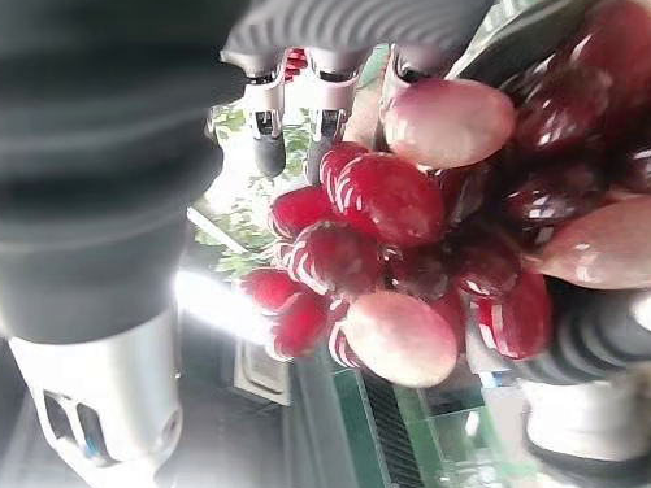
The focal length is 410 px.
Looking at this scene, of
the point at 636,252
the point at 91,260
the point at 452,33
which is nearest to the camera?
the point at 91,260

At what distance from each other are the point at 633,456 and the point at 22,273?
11.03 inches

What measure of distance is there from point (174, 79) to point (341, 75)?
83 millimetres

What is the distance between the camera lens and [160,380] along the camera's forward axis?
0.077 metres

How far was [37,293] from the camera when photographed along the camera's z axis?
0.195 feet

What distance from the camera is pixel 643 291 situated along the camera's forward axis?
12.5 centimetres

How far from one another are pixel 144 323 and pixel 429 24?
7.8cm

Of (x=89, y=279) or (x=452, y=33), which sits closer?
(x=89, y=279)

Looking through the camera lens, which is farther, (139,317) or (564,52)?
(564,52)

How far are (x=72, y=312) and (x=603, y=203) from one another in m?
0.127

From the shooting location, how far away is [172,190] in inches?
2.35

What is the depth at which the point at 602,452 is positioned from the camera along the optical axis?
0.728 feet

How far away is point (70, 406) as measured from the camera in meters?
0.072

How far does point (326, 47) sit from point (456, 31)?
26mm

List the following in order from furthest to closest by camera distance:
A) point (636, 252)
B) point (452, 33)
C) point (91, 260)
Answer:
point (636, 252), point (452, 33), point (91, 260)

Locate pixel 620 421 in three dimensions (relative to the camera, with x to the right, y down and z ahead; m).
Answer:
(0.143, 0.087, 0.213)

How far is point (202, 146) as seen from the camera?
0.064 meters

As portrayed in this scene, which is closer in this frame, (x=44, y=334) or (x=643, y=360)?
(x=44, y=334)

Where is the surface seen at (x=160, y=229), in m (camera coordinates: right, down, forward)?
(-0.026, -0.002, 0.063)

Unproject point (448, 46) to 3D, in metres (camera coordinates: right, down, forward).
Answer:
(0.026, -0.042, 0.094)

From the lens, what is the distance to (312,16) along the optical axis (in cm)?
7.4

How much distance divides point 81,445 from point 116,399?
0.64 inches

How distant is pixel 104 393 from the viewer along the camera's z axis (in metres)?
0.072
